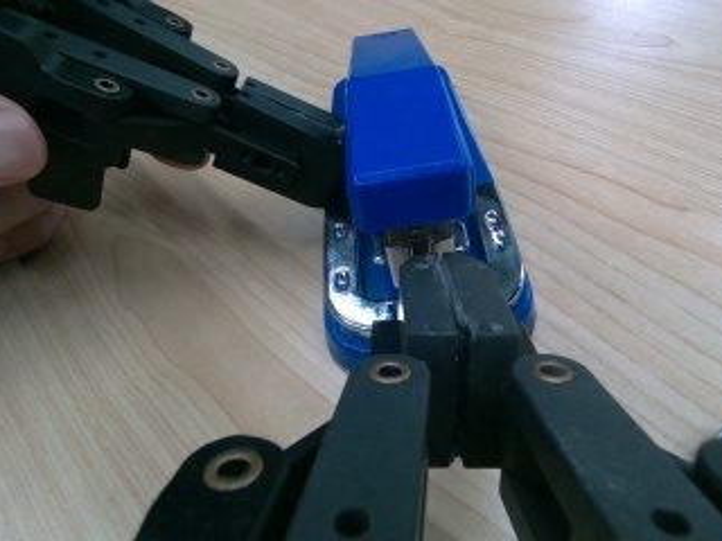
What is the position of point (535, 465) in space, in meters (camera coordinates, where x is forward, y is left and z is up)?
(0.063, -0.023, -0.026)

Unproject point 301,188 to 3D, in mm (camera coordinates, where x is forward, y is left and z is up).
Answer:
(147, 17, 24)

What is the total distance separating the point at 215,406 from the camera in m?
0.135

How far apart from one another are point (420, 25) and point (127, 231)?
17.2 cm

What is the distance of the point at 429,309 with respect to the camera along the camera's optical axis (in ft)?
0.258

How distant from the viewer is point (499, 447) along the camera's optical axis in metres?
0.075

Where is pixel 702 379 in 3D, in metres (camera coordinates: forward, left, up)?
(0.114, -0.085, -0.027)

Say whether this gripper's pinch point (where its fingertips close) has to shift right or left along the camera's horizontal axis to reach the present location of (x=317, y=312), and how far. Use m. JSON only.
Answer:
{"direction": "left", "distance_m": 0.031}

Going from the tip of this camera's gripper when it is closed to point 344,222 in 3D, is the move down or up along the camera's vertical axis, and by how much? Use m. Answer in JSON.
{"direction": "up", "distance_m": 0.021}

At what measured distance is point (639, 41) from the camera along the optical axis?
0.209m

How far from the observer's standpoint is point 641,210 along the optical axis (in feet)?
0.492

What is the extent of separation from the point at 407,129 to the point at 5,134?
8.3 centimetres

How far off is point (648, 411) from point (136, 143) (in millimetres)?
140

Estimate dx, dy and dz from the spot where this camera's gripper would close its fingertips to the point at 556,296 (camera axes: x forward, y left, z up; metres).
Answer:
(0.025, -0.038, -0.001)

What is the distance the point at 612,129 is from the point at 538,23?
0.290ft

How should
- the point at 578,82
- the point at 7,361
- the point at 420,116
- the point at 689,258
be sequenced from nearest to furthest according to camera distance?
the point at 420,116, the point at 689,258, the point at 7,361, the point at 578,82

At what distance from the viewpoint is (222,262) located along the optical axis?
0.169 meters

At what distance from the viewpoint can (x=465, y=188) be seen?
0.257 feet

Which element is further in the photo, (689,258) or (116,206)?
(116,206)

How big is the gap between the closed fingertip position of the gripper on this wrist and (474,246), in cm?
3.6

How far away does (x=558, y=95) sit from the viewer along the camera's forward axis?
0.194 meters

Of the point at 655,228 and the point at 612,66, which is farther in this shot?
the point at 612,66

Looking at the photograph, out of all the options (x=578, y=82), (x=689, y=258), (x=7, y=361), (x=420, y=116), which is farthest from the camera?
(x=578, y=82)

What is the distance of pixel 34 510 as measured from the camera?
0.418 ft

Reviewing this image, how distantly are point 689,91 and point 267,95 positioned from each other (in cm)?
16.3

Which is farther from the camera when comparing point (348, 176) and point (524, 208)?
point (524, 208)
